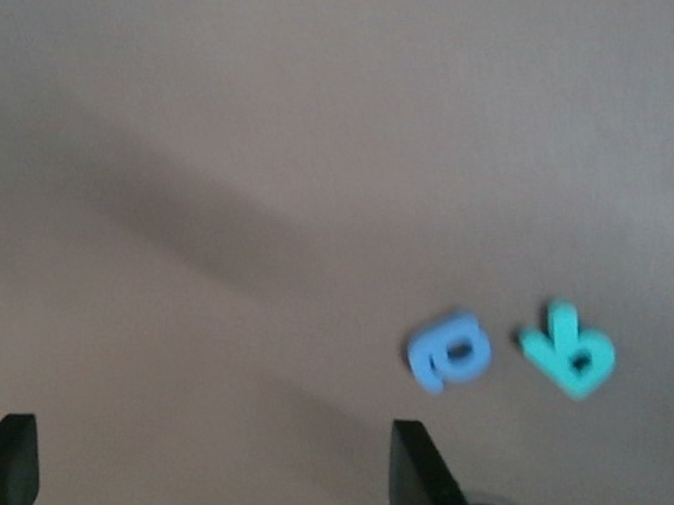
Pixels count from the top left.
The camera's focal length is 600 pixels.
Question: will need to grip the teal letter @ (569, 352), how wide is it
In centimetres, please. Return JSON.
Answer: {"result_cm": 3}

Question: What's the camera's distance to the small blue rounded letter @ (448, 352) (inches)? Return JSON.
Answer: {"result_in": 10}

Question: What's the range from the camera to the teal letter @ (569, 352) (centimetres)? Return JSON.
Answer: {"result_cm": 24}

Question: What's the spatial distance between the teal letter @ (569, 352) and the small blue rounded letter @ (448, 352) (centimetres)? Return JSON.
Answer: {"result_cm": 5}

